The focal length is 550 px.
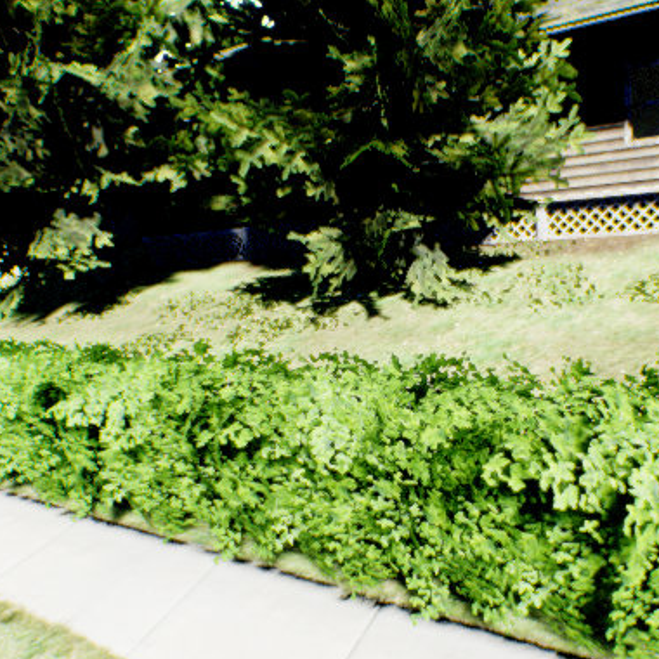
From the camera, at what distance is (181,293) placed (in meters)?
17.1

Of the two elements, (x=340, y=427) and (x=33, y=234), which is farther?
(x=33, y=234)

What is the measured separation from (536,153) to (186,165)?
9398mm

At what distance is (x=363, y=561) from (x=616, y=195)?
11434 millimetres

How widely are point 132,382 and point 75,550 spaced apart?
2152 mm

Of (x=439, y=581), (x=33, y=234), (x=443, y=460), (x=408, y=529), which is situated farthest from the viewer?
(x=33, y=234)

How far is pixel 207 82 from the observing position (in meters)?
18.4

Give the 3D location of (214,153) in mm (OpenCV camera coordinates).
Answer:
(-2024, -3178, 11081)

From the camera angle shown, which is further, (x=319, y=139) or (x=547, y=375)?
(x=319, y=139)

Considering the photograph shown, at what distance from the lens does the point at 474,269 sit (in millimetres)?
12495

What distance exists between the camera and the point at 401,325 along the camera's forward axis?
10.4 metres

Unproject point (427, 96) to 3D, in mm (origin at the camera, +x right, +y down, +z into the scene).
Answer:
(1661, -3734, 9316)

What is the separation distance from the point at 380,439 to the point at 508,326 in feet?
19.9

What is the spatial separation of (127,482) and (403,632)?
3.39 meters

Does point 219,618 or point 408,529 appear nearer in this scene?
point 408,529

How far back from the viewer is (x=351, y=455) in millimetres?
3842

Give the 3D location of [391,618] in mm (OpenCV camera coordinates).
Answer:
(484, 2248, 4070)

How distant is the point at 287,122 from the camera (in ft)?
32.6

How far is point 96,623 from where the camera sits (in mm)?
4919

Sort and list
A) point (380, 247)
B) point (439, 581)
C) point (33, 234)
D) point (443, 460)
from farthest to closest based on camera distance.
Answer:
point (33, 234), point (380, 247), point (439, 581), point (443, 460)

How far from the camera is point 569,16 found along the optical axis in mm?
10955

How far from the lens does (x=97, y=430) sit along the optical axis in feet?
19.3

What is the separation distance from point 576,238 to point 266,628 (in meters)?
12.1
